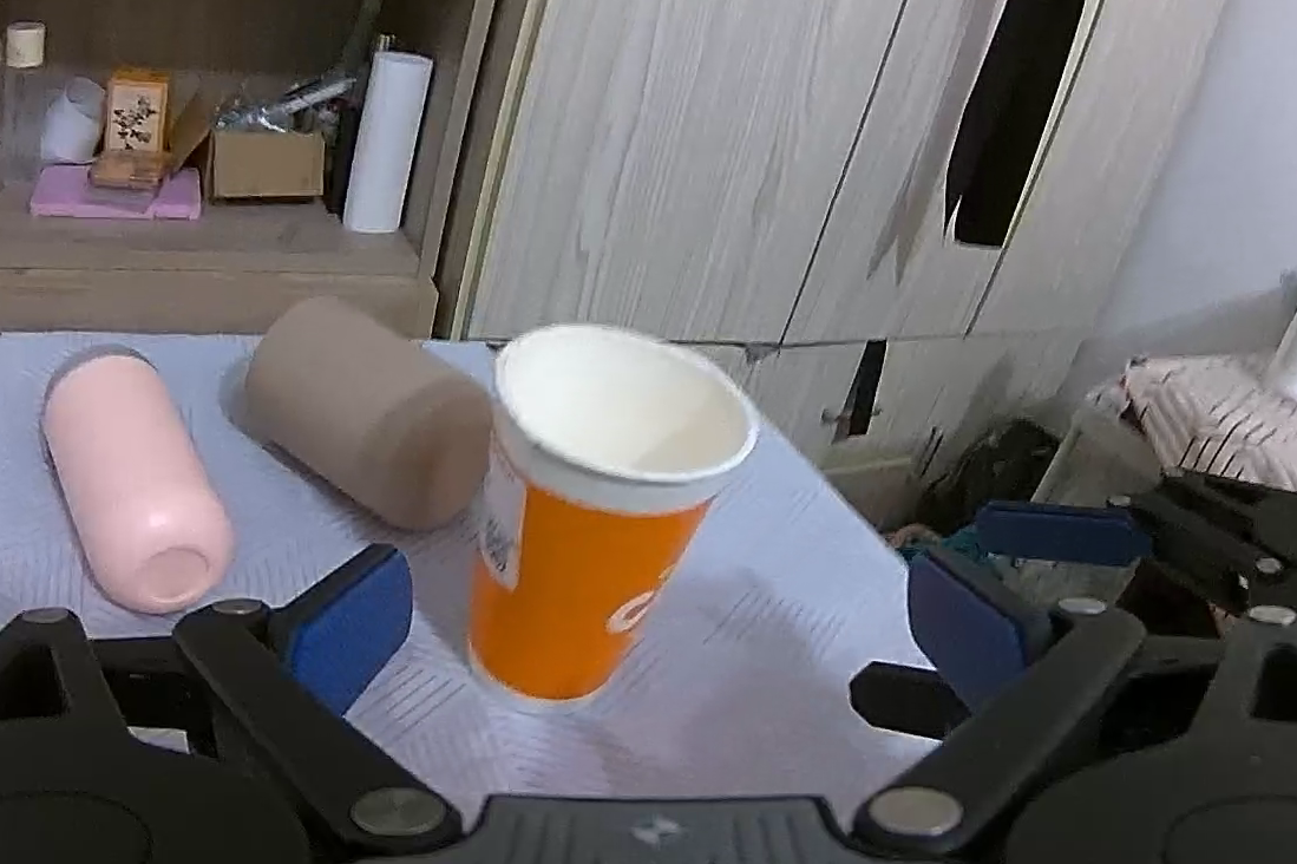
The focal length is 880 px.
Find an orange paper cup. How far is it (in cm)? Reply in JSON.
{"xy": [623, 434], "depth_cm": 32.0}
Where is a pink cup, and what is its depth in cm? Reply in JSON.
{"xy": [144, 509], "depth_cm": 27.8}
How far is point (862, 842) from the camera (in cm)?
5.7
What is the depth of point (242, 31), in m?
0.87
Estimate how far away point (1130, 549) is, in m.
0.23
